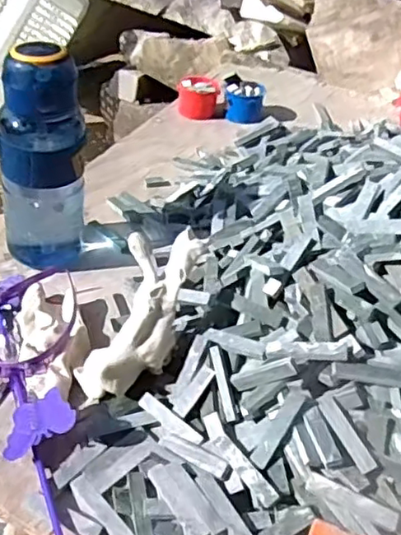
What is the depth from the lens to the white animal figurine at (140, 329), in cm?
51.9
